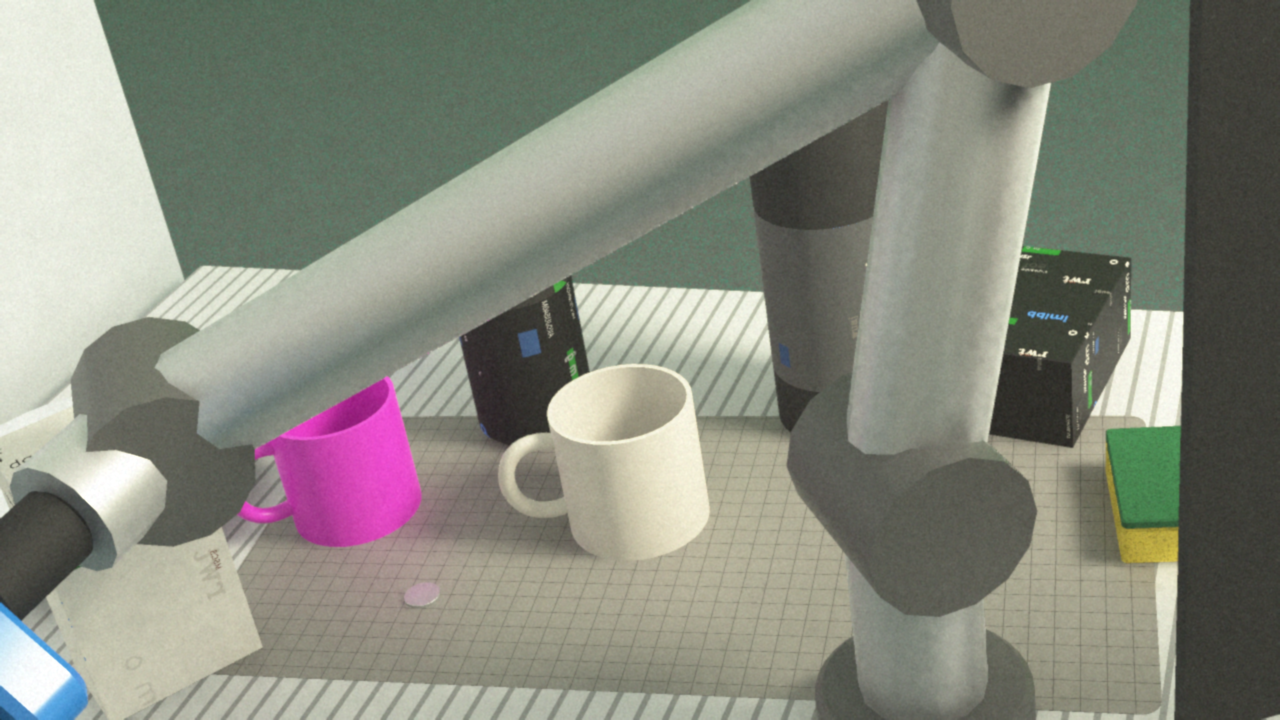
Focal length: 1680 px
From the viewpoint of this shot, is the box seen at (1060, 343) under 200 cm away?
yep
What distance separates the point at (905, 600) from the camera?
73.6 cm
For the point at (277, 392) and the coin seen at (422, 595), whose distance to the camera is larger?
the coin seen at (422, 595)
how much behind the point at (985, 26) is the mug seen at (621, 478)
35.1 cm
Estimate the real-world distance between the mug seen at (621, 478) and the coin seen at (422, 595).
14.2 cm
